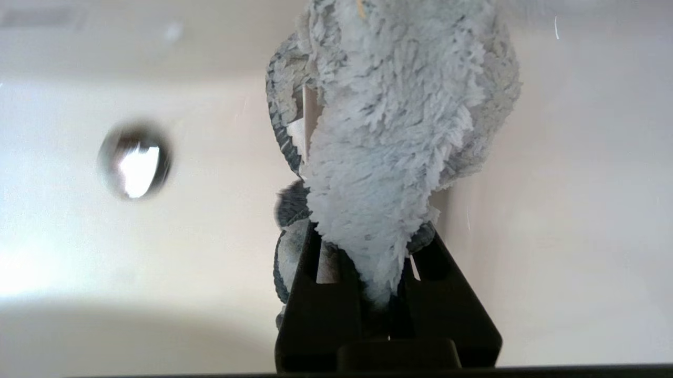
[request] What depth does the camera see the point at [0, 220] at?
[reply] 35.7 cm
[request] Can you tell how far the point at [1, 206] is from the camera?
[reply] 35.6 cm
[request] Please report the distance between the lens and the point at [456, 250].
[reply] 22.0 cm
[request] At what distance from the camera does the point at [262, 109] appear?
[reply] 27.5 cm
